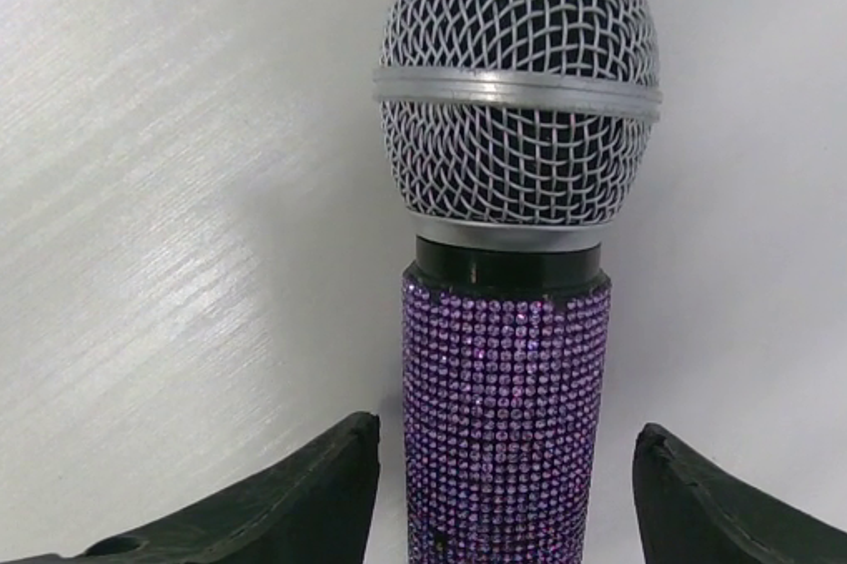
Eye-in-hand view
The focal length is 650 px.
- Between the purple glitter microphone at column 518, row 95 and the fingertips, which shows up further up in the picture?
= the purple glitter microphone at column 518, row 95
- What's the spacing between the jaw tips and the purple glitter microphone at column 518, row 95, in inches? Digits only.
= 3.1
